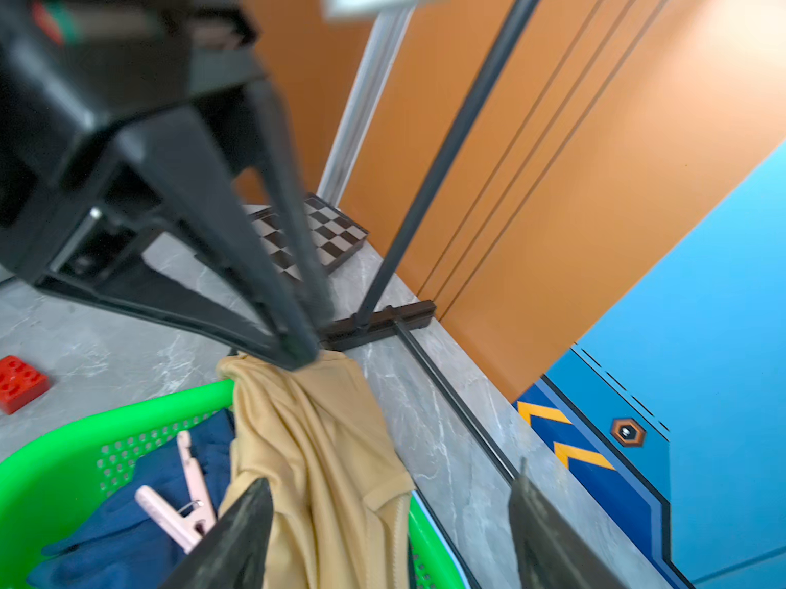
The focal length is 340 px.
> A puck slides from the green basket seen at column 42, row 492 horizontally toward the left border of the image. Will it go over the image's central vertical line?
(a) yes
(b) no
b
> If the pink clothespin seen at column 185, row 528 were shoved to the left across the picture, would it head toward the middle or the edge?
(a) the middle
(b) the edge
b
